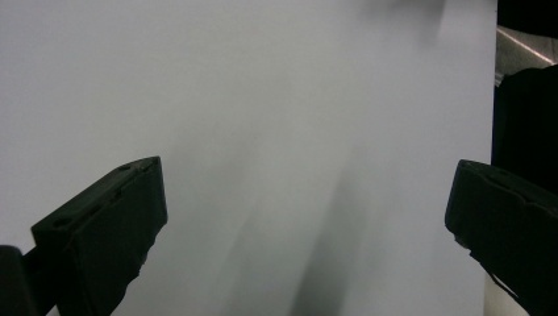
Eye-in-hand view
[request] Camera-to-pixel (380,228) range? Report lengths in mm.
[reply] 153 millimeters.
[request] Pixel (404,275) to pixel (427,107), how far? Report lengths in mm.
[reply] 118 millimeters.
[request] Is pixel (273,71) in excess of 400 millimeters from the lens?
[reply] No.
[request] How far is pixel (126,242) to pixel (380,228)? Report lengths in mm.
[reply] 125 millimeters.
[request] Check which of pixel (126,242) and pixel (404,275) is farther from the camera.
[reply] Pixel (404,275).
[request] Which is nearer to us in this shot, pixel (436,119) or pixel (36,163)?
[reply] Pixel (36,163).
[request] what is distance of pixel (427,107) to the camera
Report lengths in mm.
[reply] 200 millimeters.
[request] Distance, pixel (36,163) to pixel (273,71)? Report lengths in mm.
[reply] 144 millimeters.
